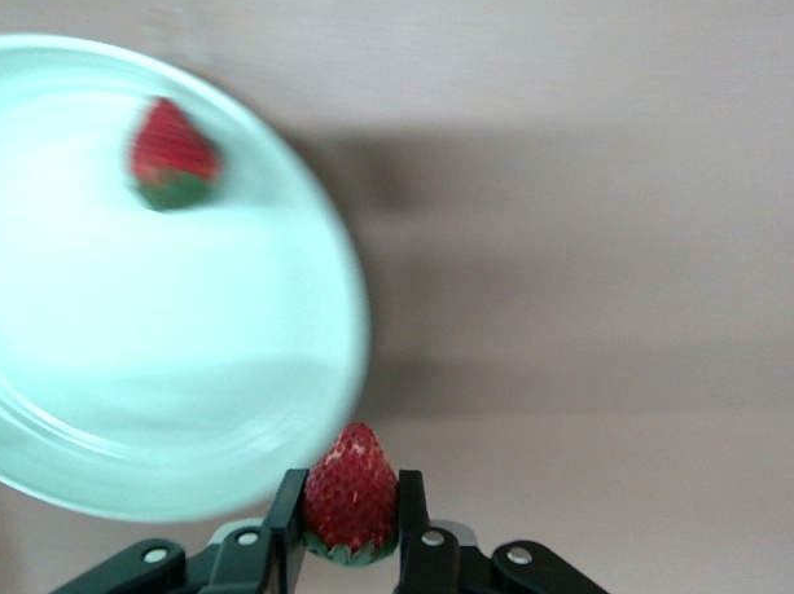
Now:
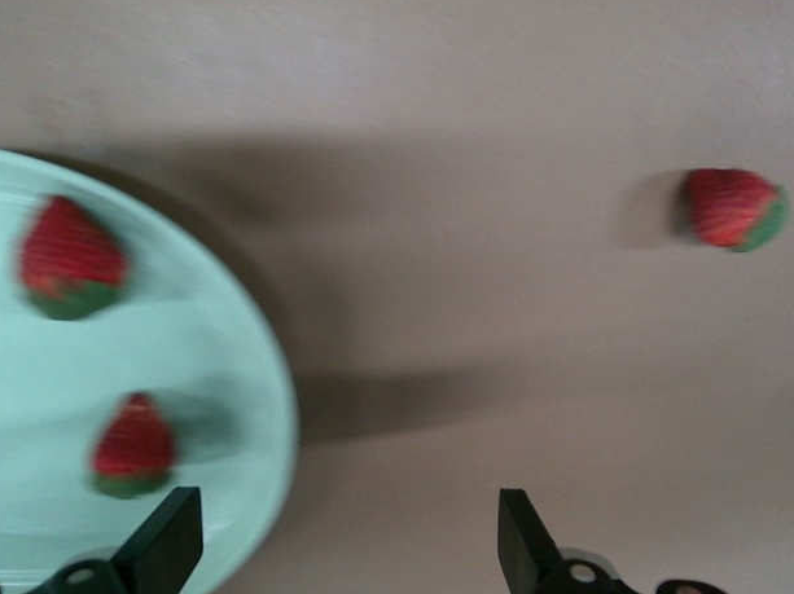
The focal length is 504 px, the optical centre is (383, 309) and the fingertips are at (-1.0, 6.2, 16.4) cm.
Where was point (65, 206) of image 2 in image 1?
[166, 106]
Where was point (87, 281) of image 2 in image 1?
[182, 171]
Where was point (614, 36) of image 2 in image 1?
out of view
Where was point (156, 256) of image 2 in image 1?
[246, 162]
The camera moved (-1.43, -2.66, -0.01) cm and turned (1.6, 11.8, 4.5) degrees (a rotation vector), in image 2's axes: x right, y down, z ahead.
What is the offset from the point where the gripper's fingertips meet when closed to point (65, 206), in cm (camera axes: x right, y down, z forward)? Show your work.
In image 1: (166, 106)
Lens distortion: small
Corrected for the turn = (166, 106) rotated by (-1.6, -11.8, -4.5) degrees = (15, 122)
Parallax in y = 122 − 206 = -84 px
Pixels from centre = 122 − 309 = -187 px
Depth = (focal length × move down − pixels from centre × move ahead) / parallax = (504 × (-2.66) − (-187) × (-0.01)) / (-84) = (-1340.64 − 1.87) / (-84) = -1342.51 / (-84) = 16.0 cm
Right of the camera = (x − centre x) × depth / focal length = (65 − 383) × 16.0 / 504 = -10.1 cm
Down from the camera = (y − centre y) × depth / focal length = (206 − 309) × 16.0 / 504 = -3.3 cm
Offset = (right, down, depth) − fingertips = (-10.1, -3.3, 16.0) − (-1.0, 6.2, 16.4) = (-9.1, -9.5, -0.4) cm
Between the fingers? no
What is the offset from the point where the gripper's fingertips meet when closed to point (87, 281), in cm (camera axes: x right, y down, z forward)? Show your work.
In image 1: (182, 171)
Lens distortion: small
Corrected for the turn = (182, 171) rotated by (-1.6, -11.8, -4.5) degrees = (40, 193)
Parallax in y = 193 − 281 = -88 px
Pixels from centre = 193 − 309 = -116 px
Depth = (focal length × move down − pixels from centre × move ahead) / parallax = (504 × (-2.66) − (-116) × (-0.01)) / (-88) = (-1340.64 − 1.16) / (-88) = -1341.8 / (-88) = 15.2 cm
Right of the camera = (x − centre x) × depth / focal length = (87 − 383) × 15.2 / 504 = -8.9 cm
Down from the camera = (y − centre y) × depth / focal length = (281 − 309) × 15.2 / 504 = -0.8 cm
Offset = (right, down, depth) − fingertips = (-8.9, -0.8, 15.2) − (-1.0, 6.2, 16.4) = (-7.9, -7.0, -1.2) cm
Between the fingers? no
